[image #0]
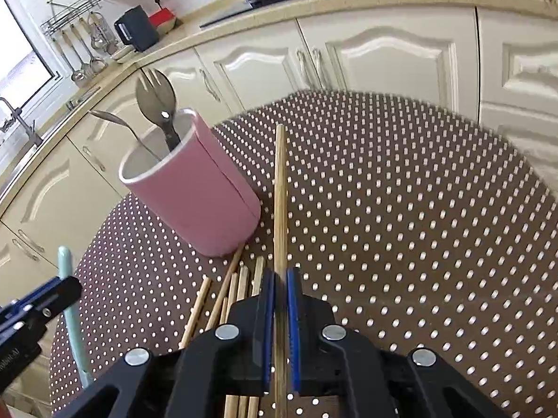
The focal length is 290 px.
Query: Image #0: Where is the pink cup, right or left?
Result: left
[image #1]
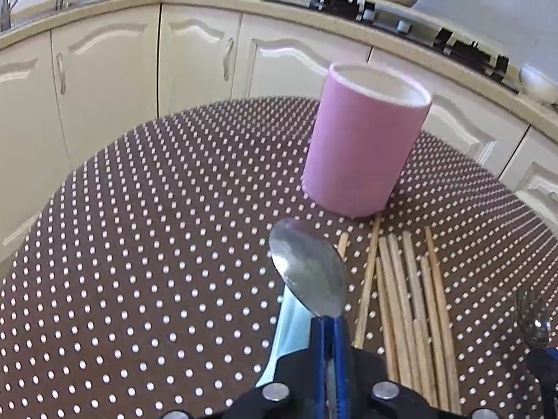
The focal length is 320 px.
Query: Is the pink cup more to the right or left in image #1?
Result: right
